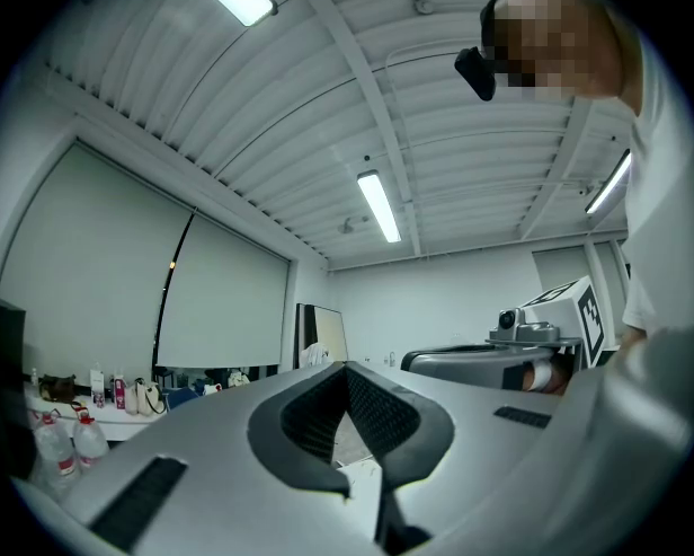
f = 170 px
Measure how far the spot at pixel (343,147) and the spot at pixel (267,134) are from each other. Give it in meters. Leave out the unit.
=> 0.73
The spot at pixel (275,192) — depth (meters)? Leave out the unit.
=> 1.94
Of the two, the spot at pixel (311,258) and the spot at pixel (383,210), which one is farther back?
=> spot at pixel (311,258)
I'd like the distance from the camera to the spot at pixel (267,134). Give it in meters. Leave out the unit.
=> 1.21
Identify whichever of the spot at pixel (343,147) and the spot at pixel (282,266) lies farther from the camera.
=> spot at pixel (282,266)
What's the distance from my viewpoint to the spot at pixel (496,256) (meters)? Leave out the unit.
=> 2.57
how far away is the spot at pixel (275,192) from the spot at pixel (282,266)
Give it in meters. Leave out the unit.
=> 1.37
